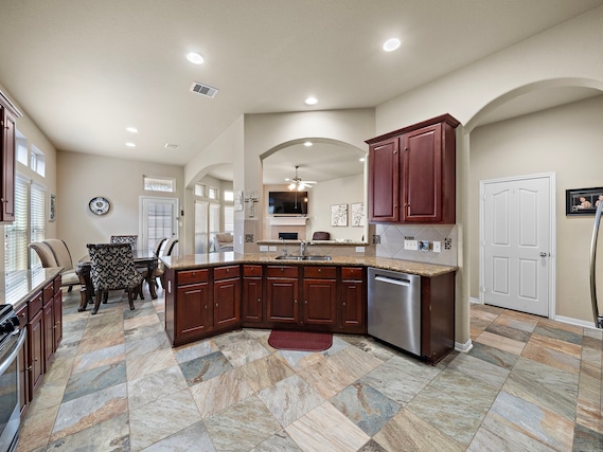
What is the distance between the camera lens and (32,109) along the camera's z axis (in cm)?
359

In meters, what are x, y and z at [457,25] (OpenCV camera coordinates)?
(1.28, -1.64, 2.04)

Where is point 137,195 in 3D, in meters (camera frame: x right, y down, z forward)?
(-4.14, -0.77, 6.34)

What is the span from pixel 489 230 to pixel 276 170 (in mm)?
5252

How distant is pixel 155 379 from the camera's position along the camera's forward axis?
2.15 metres

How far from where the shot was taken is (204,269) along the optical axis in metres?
2.80

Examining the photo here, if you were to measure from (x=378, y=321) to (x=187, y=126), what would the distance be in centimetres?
419

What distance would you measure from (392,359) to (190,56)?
140 inches

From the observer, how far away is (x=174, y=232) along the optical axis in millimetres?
6777

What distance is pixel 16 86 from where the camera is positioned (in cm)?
297

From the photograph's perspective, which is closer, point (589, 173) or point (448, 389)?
point (448, 389)

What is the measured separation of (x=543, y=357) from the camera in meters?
2.48

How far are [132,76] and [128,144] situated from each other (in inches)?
115

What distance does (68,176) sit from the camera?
564 centimetres

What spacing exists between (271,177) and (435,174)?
6.17 meters

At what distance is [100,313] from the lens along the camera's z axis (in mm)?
3670

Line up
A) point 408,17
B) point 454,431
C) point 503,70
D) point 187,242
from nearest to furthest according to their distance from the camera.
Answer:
point 454,431
point 408,17
point 503,70
point 187,242

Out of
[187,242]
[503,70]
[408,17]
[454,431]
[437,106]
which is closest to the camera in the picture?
[454,431]

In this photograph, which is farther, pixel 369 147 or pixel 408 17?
pixel 369 147

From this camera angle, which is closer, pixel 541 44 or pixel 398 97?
pixel 541 44

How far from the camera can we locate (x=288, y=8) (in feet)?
6.24

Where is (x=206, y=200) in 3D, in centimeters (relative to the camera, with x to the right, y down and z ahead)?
(-300, -80, 788)

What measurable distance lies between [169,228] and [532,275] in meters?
7.62
